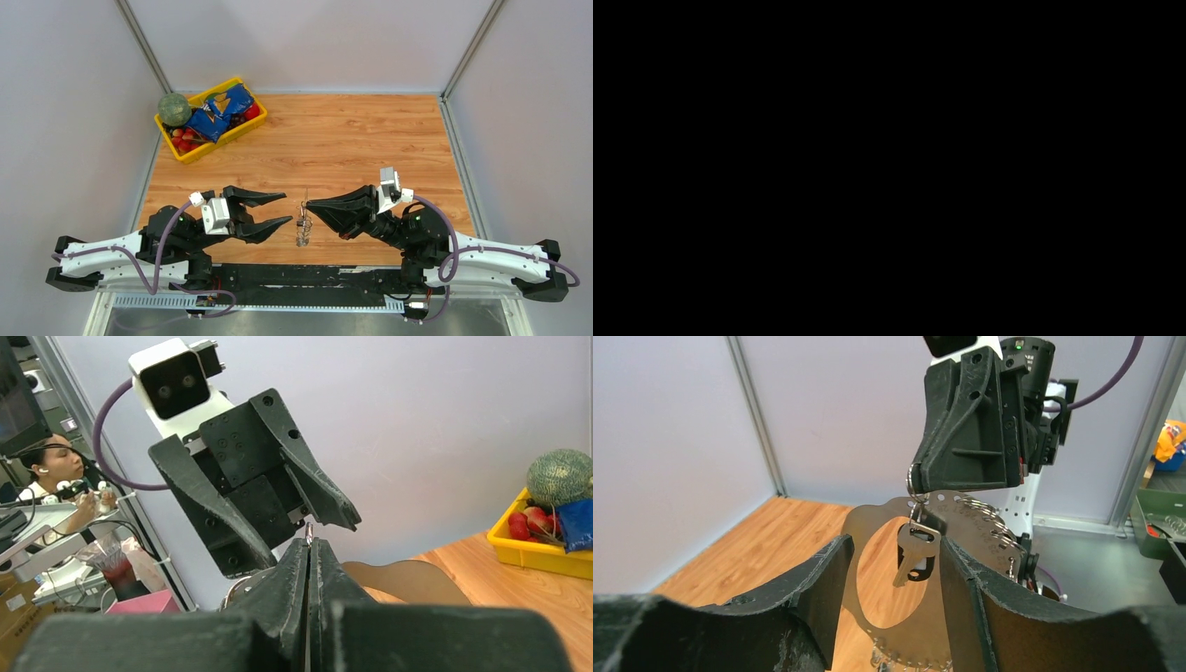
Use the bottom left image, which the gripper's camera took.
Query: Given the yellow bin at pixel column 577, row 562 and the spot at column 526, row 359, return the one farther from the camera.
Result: the spot at column 526, row 359
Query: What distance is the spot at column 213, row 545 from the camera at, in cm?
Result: approximately 23.5 cm
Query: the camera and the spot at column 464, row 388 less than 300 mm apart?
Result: no
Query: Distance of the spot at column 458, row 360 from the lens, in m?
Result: approximately 0.721 m
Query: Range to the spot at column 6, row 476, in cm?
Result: approximately 423.8 cm
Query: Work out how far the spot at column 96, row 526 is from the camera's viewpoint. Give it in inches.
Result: approximately 27.7 in
